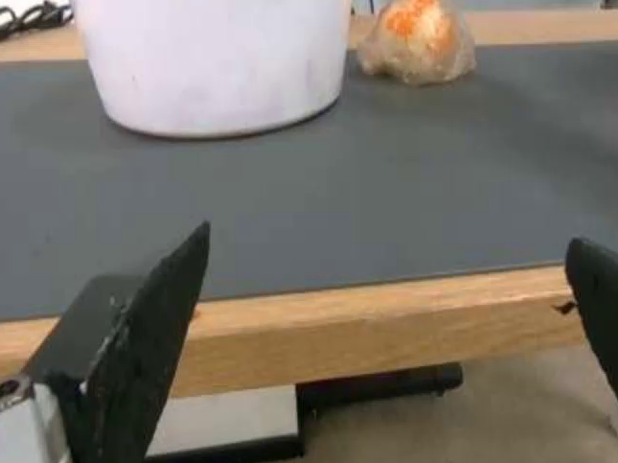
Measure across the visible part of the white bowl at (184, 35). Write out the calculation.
True span ≈ 18.5 cm
Edge pixels: (84, 39), (348, 30)
Span in the image = √((348 − 84)² + (39 − 30)²) = 264 px
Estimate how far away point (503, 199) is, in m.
0.27
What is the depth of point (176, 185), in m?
0.28
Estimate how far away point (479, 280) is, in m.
0.22
